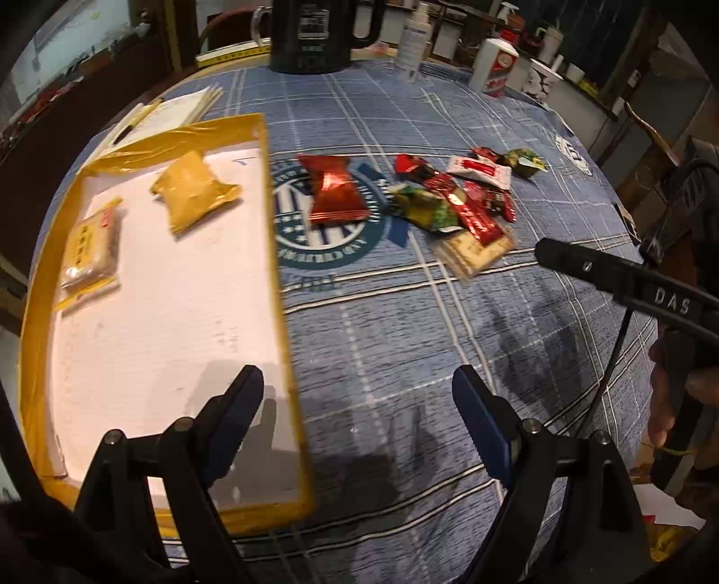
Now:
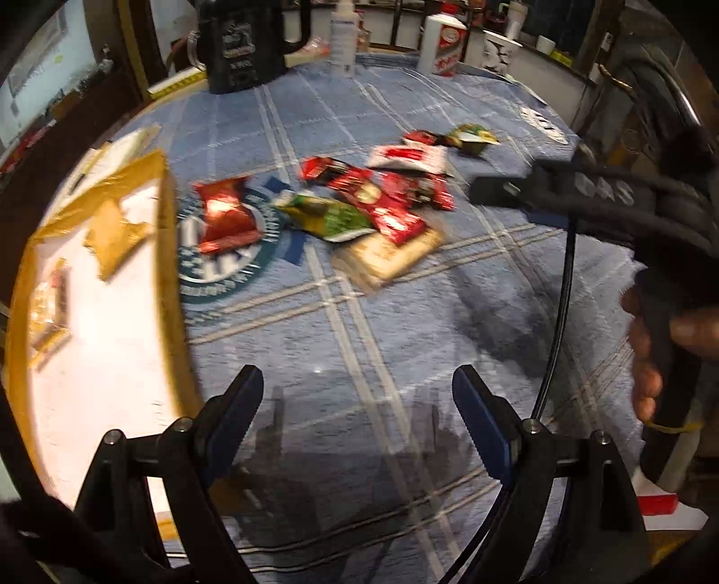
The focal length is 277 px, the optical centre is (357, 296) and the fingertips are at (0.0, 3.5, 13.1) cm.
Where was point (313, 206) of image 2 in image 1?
[423, 199]
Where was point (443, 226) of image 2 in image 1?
[511, 234]
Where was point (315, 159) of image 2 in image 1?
[404, 156]
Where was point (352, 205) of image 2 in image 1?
[448, 203]
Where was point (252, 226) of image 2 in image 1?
[362, 204]
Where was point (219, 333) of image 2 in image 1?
[331, 299]
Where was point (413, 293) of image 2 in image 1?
[493, 284]
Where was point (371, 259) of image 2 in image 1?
[466, 252]
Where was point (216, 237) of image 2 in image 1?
[329, 209]
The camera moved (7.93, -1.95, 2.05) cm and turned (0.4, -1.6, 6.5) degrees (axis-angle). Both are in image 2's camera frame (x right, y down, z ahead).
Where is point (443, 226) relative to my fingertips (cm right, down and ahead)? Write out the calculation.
Same point in image 1: (511, 234)
Lens distortion: too large to triangulate
Estimated depth ~ 21.9 cm
Right of the camera ~ 7.2 cm
Down from the camera ~ -5.8 cm
Offset = (right, down, depth) - fingertips = (7.2, -5.8, 21.9) - (0.0, 3.5, 13.1) = (7.2, -9.3, 8.8) cm
Between the fingers? no
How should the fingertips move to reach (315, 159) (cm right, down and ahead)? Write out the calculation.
Same point in image 1: (404, 156)
Lens distortion: too large to triangulate
Estimated depth ~ 23.0 cm
Right of the camera ~ -3.8 cm
Down from the camera ~ -12.5 cm
Offset = (right, down, depth) - fingertips = (-3.8, -12.5, 23.0) - (0.0, 3.5, 13.1) = (-3.8, -16.0, 9.9) cm
Between the fingers? no
